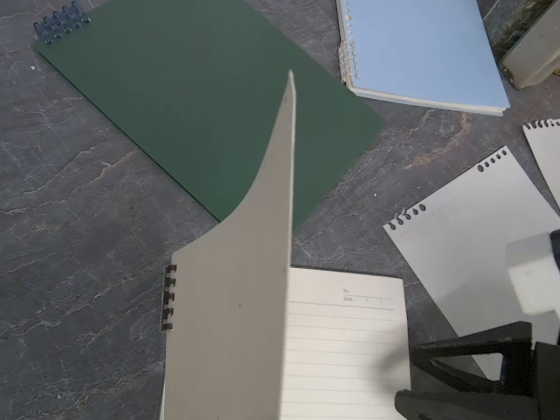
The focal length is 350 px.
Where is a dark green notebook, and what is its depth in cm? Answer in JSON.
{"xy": [177, 61], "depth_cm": 32.0}
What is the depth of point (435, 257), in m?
0.309
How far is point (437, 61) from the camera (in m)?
0.383
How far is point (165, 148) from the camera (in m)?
0.289
